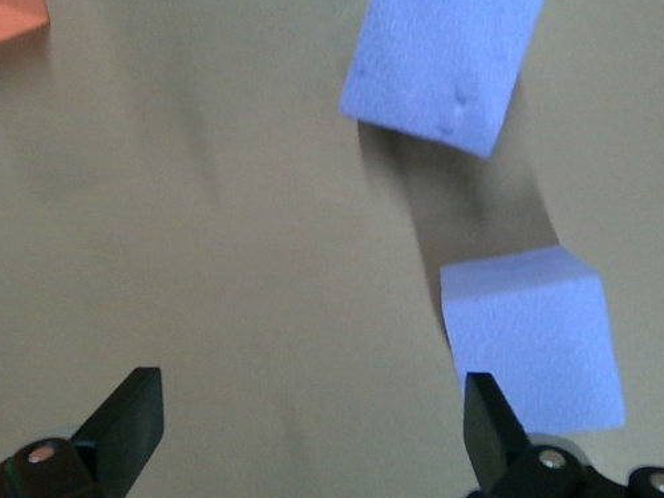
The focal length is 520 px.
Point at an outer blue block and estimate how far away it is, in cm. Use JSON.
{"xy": [523, 314], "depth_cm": 19.2}
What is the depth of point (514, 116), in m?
0.243
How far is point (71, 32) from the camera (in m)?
0.269
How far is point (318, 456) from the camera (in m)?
0.277
